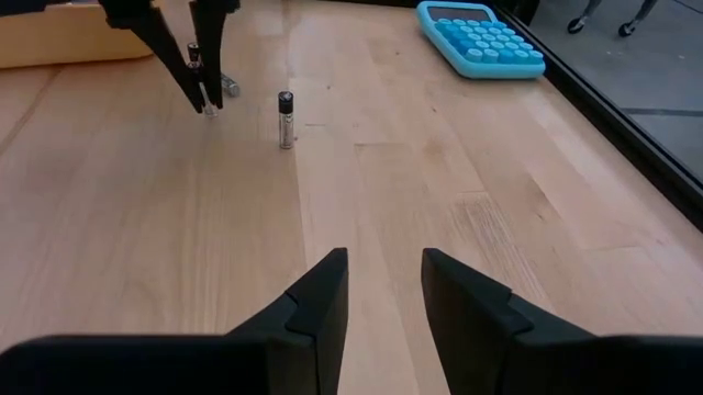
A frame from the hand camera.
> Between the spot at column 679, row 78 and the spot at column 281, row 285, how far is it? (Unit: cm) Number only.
360.2
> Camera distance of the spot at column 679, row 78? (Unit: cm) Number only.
263.3
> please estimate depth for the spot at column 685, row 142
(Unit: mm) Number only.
2013
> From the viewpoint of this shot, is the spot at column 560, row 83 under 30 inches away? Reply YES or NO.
YES
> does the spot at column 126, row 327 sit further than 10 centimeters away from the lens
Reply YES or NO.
YES
